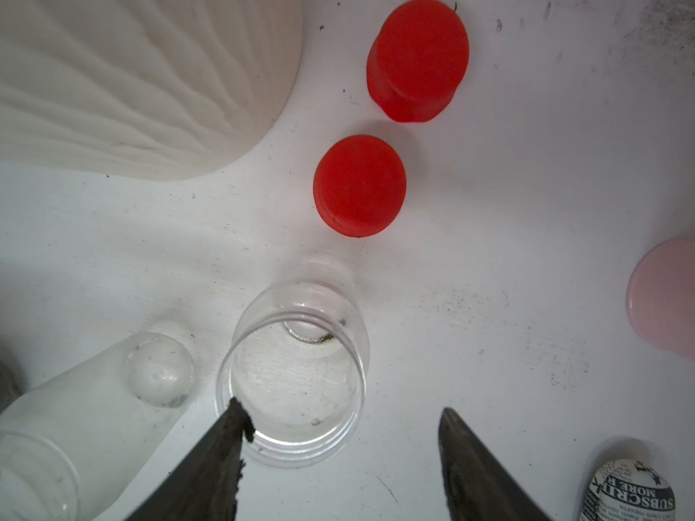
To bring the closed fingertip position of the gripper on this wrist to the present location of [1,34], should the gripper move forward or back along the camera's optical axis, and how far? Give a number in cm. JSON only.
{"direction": "back", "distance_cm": 3.6}

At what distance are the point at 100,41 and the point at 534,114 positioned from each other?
276mm

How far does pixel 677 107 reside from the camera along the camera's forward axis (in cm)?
24.6

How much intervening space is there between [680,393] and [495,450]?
17.4cm

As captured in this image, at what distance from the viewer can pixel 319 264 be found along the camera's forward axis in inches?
9.45

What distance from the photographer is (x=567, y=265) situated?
25.3cm

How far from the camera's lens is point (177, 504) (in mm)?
59

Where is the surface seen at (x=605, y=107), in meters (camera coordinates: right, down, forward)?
(0.208, -0.116, 0.242)

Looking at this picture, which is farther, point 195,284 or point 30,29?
point 195,284

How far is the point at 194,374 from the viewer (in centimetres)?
23.8

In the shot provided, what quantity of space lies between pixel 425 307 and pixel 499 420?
119 mm

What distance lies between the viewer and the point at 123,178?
22.4cm

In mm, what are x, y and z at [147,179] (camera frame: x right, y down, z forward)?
(-153, -57, 218)

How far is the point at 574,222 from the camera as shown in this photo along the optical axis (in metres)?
0.250

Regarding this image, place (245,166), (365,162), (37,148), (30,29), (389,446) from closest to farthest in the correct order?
(30,29)
(37,148)
(365,162)
(245,166)
(389,446)

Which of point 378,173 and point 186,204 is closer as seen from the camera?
point 378,173

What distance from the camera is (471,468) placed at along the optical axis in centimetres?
7.1

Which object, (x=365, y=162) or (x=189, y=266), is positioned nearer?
(x=365, y=162)

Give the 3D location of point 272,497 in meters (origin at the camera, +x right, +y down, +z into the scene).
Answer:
(-0.067, 0.196, 0.259)

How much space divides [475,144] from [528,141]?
4.4cm

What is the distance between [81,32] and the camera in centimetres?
6.9

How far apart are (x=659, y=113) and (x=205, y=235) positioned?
1.250ft

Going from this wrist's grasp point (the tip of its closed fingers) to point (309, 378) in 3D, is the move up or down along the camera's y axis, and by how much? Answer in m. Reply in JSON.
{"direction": "down", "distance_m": 0.043}

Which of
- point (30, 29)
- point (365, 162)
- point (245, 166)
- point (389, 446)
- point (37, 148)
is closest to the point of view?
point (30, 29)

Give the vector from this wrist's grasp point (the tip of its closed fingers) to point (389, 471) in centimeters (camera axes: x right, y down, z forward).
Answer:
(3.9, 12.6, 16.8)

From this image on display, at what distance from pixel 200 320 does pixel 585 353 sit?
332mm

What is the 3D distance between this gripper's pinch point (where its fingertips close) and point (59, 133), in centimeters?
13.3
